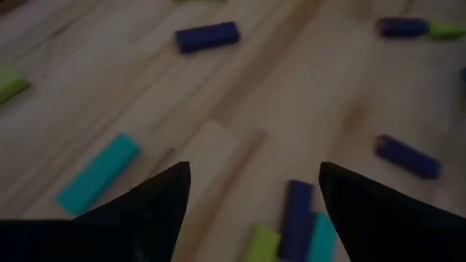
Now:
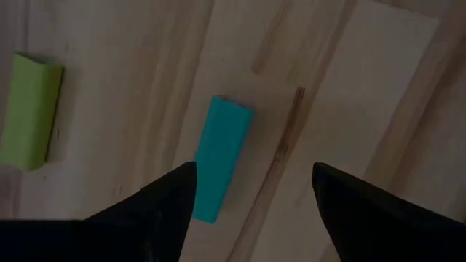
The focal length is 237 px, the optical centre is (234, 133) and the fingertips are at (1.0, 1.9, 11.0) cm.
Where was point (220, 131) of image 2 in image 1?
[114, 151]
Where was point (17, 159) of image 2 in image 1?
out of view
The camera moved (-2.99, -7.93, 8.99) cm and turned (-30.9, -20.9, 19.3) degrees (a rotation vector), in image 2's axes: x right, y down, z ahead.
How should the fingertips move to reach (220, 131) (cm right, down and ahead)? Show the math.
Match in image 1: (114, 151)
Lens distortion: small
With the camera's turn undone = (114, 151) rotated by (30.9, 20.9, -19.3) degrees = (195, 46)
Shift in y = 46 - 131 = -85 px
Pixels from centre = 46 - 133 = -87 px
Depth = (focal length · move down - pixels from centre · move ahead) / shift = (237 · (-7.93) - (-87) · 8.99) / (-85) = (-1879.41 - (-782.13)) / (-85) = -1097.28 / (-85) = 12.9 cm
Right of the camera = (x - centre x) · depth / focal length = (220 - 234) · 12.9 / 237 = -0.8 cm
Down from the camera = (y - centre y) · depth / focal length = (131 - 133) · 12.9 / 237 = -0.1 cm
Offset = (right, down, depth) - fingertips = (-0.8, -0.1, 12.9) - (1.0, 1.9, 11.0) = (-1.8, -2.0, 1.9) cm
If I closed now, would that point be between the fingertips? no
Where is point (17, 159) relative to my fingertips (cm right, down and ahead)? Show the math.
Match in image 1: out of view, so can't triangulate
Estimated depth ≈ 15.8 cm
Right of the camera ≈ -14.7 cm
Down from the camera ≈ 1.8 cm
Offset = (right, down, depth) - fingertips = (-14.7, 1.8, 15.8) - (1.0, 1.9, 11.0) = (-15.7, -0.1, 4.8) cm
If I closed now, would that point be between the fingertips? no
